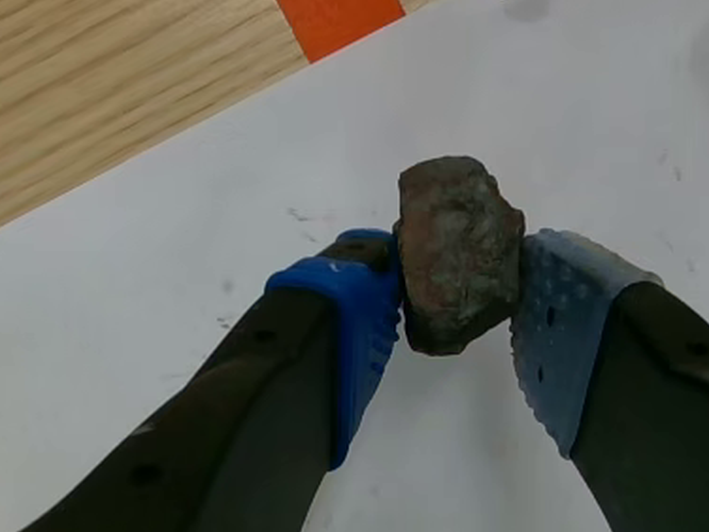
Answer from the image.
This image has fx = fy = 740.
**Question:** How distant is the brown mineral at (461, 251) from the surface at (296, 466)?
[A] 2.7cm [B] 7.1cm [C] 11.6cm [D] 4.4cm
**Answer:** [D] 4.4cm

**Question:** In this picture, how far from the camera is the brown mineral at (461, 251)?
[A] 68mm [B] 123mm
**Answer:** [B] 123mm

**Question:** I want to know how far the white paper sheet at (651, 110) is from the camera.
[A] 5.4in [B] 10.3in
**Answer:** [A] 5.4in

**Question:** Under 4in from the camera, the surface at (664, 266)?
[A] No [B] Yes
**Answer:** [A] No

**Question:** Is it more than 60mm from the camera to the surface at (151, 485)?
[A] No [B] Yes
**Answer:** [B] Yes

